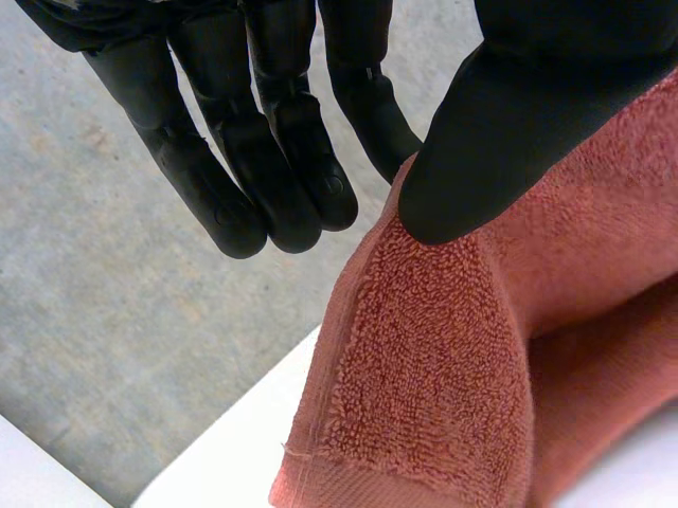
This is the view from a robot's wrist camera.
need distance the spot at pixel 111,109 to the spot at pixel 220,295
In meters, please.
0.296
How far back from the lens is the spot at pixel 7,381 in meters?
0.543
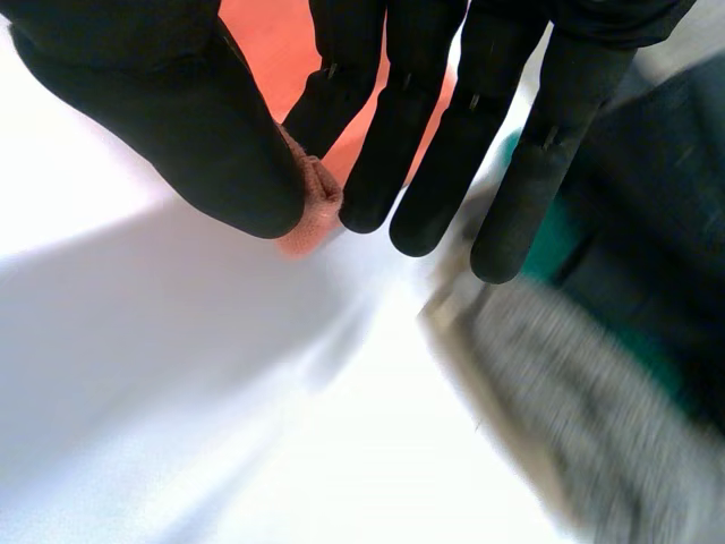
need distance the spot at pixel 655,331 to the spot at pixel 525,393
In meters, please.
0.063
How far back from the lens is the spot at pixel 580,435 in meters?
0.208
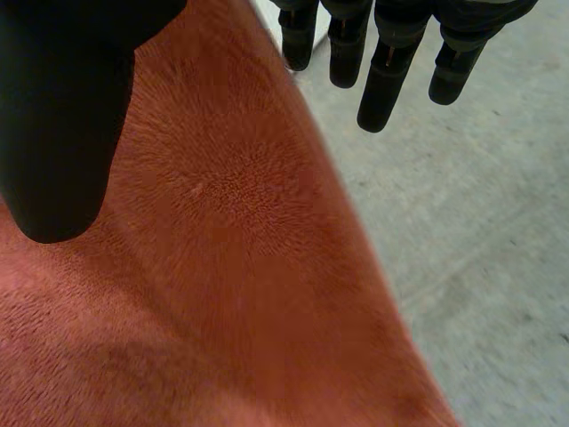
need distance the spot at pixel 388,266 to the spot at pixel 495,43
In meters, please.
0.385
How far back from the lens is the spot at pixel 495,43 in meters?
0.540
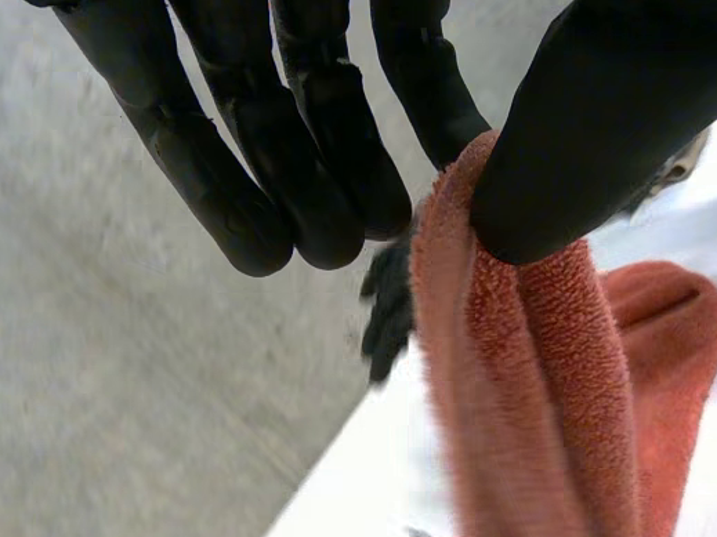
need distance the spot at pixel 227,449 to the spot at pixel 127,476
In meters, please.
0.119
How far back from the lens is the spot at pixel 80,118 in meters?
0.673
